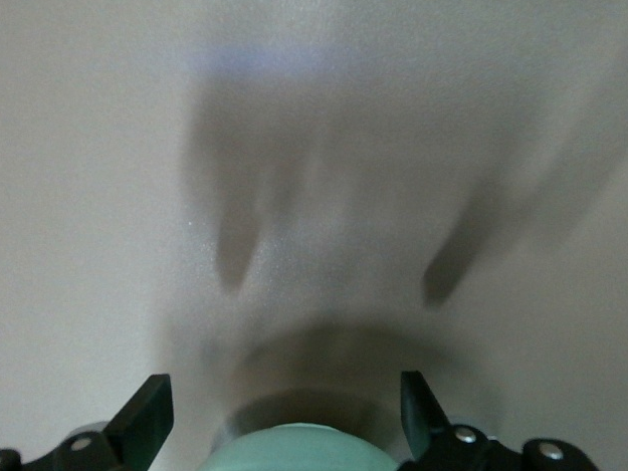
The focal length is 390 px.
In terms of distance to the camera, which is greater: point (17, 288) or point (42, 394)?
point (42, 394)

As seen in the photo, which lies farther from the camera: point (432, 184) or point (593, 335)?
point (593, 335)

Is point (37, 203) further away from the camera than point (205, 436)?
Nope

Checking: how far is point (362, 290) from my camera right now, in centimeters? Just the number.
16.6

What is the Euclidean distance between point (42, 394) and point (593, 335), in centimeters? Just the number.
27.9

